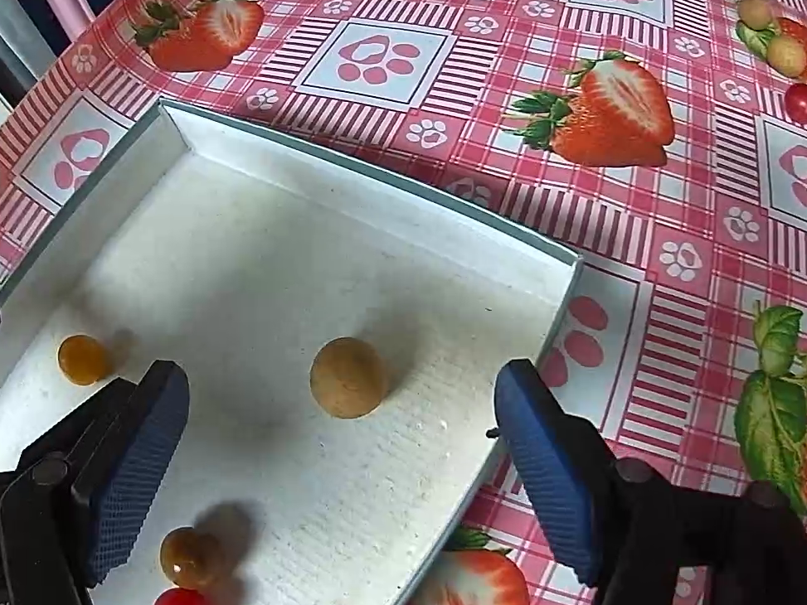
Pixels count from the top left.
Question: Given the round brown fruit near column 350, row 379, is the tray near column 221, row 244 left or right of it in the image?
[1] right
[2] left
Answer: 2

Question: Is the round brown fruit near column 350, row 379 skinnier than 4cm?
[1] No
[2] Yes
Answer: 2

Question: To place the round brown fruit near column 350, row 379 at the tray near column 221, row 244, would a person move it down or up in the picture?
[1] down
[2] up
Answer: 2

